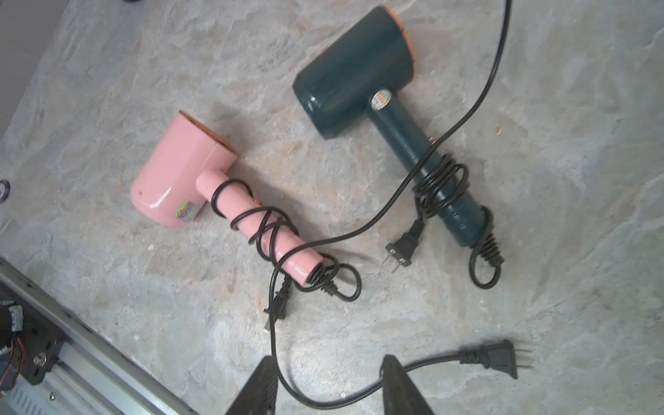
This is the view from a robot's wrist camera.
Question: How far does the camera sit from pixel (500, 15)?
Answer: Somewhere near 0.304 meters.

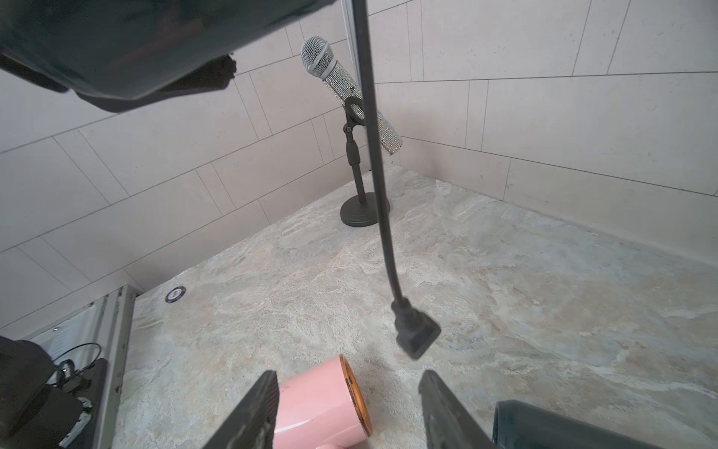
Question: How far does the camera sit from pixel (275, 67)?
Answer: Somewhere near 0.614 meters.

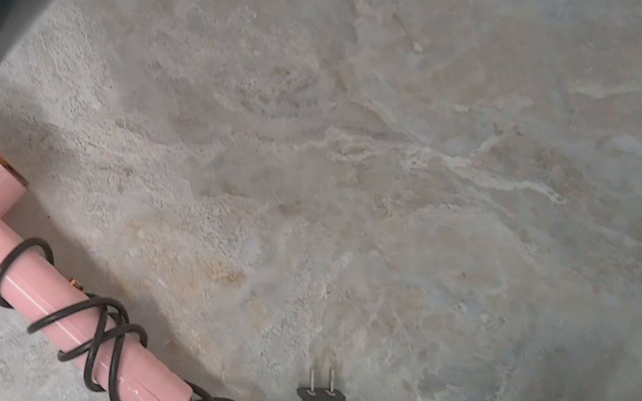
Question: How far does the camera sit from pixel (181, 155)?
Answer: Somewhere near 0.348 meters.

